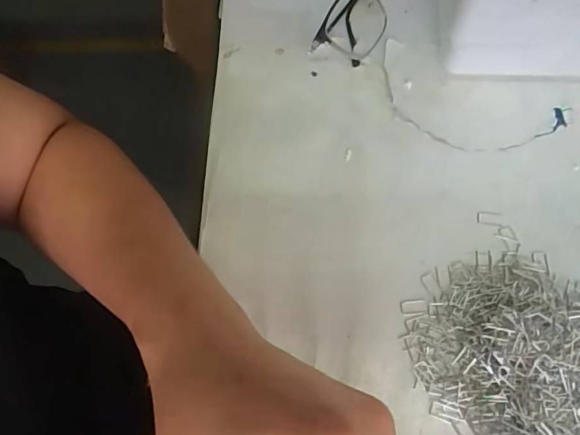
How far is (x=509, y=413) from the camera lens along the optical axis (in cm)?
26.1

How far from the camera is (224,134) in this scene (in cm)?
34.8

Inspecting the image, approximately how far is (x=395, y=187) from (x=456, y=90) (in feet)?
0.287

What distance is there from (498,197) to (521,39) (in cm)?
10.1

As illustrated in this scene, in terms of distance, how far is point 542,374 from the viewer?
0.260 m

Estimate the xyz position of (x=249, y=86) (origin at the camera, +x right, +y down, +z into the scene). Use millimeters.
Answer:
(-29, -94, 366)

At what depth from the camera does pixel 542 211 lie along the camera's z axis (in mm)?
320

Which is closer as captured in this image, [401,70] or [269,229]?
[269,229]

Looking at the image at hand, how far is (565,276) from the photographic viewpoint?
0.986ft

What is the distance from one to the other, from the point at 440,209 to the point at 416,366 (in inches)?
4.13

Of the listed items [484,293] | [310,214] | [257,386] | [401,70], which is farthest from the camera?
[401,70]

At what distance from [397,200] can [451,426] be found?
14.3 centimetres

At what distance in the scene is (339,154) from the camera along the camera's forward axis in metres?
0.342

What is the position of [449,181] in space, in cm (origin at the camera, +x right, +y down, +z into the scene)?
(10.6, -2.3, 33.4)

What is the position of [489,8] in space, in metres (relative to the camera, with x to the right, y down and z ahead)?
(0.119, -0.123, 0.305)

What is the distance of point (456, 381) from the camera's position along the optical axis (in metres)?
0.273

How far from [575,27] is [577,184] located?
3.82 inches

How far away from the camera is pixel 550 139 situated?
34.6cm

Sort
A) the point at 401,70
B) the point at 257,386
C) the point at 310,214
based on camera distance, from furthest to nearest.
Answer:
the point at 401,70 → the point at 310,214 → the point at 257,386

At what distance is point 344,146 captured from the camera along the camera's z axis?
34.3 cm

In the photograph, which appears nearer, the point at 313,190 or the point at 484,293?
the point at 484,293

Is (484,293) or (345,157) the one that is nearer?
(484,293)

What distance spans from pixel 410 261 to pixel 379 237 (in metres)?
0.025
